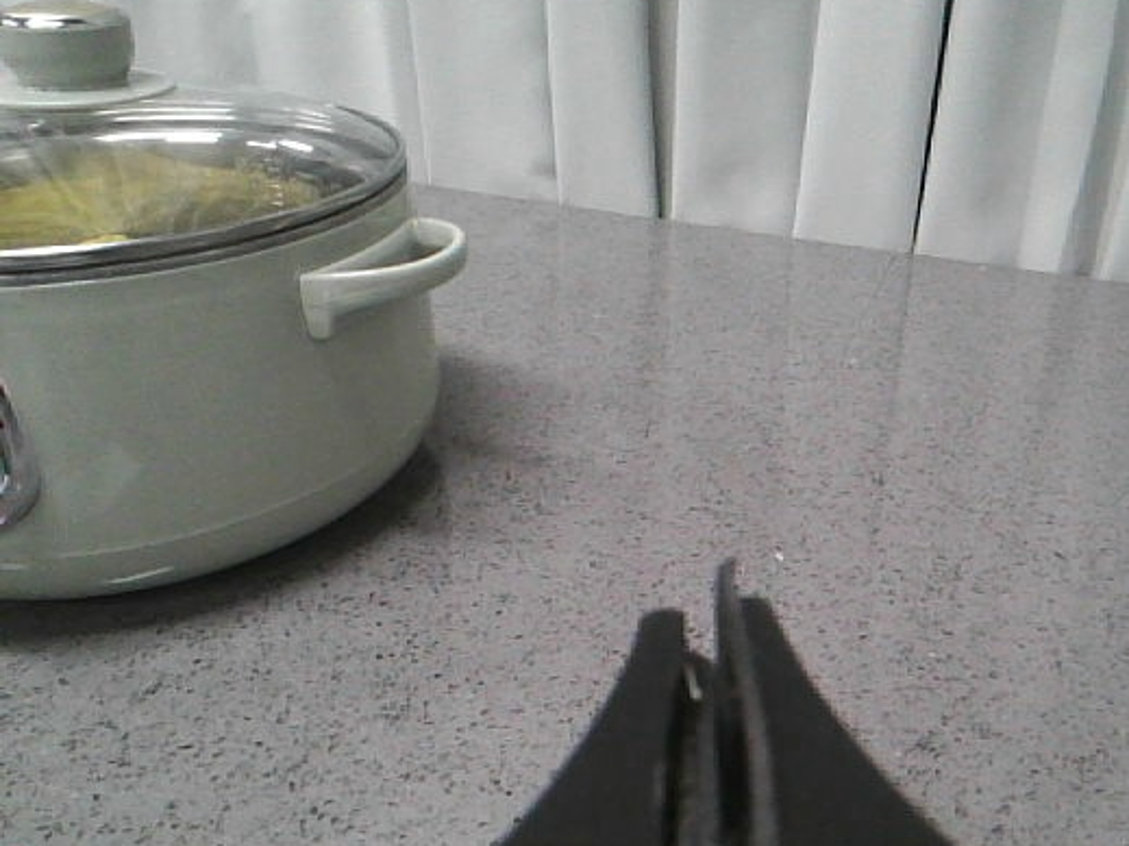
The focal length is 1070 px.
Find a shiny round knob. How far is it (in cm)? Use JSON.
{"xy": [66, 44], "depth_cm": 39.4}
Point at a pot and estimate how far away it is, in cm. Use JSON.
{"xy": [220, 266], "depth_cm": 35.5}
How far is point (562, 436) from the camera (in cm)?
52.5
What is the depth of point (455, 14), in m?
0.835
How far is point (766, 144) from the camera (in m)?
0.794
